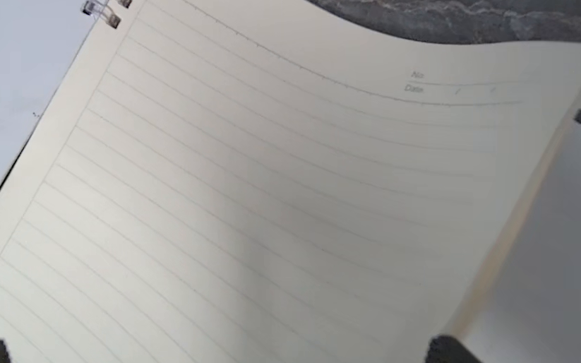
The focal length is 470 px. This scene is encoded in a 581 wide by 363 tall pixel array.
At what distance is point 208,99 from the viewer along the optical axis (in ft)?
0.645

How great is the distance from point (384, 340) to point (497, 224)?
2.43 inches

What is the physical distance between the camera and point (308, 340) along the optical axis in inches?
7.80

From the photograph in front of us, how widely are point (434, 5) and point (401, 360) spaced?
13.5cm

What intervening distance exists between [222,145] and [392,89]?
7.5 cm

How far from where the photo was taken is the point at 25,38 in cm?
18.9

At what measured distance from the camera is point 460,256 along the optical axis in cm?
20.5

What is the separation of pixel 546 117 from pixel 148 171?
0.538 feet

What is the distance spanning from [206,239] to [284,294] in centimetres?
3.7

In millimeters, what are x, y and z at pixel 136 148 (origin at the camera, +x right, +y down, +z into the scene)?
(-66, -13, 193)

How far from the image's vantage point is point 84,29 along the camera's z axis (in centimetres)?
19.2

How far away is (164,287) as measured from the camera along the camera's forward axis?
0.192 metres

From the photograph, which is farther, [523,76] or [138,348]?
[523,76]

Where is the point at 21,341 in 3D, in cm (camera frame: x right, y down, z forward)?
(-10.9, 6.0, 18.6)

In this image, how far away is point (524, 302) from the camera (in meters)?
0.206

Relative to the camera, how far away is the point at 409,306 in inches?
7.97

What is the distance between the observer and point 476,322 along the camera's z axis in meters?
0.204

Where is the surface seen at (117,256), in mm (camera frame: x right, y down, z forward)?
(-72, 28, 191)

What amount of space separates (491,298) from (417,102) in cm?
7.6
